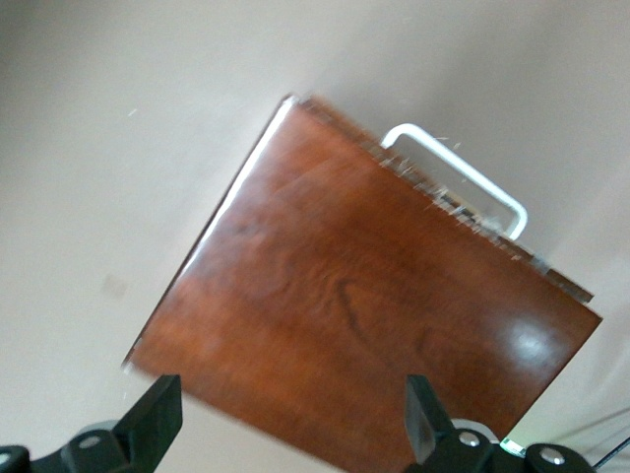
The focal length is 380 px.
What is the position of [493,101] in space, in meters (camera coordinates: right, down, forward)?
(0.230, -0.182, 0.497)

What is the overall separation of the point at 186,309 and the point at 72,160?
30.0 cm

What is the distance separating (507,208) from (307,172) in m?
0.365

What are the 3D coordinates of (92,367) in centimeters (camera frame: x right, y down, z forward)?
(-31.9, 17.8, 53.4)

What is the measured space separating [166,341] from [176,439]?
34.6 centimetres

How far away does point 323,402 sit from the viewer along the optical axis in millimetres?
338

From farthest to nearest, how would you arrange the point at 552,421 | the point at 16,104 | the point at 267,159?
the point at 552,421, the point at 16,104, the point at 267,159

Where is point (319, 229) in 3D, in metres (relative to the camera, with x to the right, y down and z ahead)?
(0.001, -0.009, 0.302)

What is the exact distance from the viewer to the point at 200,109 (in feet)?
1.541

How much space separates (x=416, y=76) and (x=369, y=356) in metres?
0.353

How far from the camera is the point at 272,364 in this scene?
1.068ft

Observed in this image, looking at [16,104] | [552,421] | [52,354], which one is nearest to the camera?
[16,104]

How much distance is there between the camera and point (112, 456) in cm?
9.9

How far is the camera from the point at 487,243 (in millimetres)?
317

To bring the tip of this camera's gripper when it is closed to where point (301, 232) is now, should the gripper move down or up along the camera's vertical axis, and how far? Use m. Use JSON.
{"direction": "up", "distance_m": 0.069}

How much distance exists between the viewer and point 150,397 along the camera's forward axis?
131 mm

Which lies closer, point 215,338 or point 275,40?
point 215,338

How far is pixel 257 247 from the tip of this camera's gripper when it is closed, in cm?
15.4

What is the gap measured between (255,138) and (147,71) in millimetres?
149

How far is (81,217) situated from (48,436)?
33.3cm

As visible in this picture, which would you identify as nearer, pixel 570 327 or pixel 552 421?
pixel 570 327

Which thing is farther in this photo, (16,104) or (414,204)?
(16,104)

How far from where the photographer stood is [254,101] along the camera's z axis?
18.60 inches

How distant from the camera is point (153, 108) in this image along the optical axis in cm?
46.5

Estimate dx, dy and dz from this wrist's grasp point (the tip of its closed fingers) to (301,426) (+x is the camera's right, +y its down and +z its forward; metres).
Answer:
(-0.004, 0.105, 0.178)

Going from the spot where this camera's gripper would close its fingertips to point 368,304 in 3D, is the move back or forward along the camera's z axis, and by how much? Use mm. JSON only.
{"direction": "forward", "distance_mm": 156}

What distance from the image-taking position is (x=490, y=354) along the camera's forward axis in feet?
1.122
